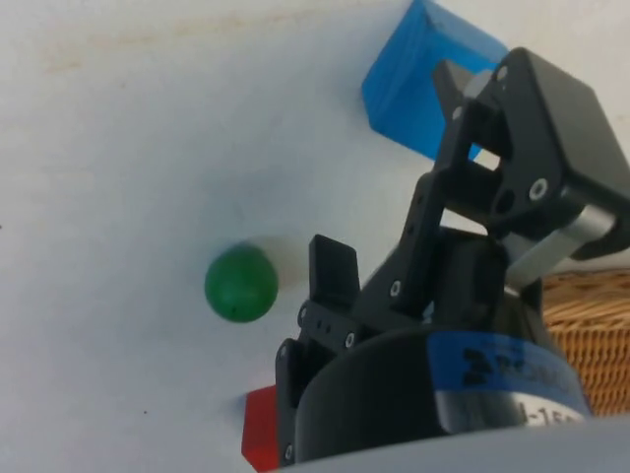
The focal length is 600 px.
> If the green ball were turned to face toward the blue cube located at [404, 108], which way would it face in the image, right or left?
right
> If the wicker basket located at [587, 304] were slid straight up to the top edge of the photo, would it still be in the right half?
yes
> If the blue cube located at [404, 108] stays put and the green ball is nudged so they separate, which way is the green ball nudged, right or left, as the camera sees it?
left
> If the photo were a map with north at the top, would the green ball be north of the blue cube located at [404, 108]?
no
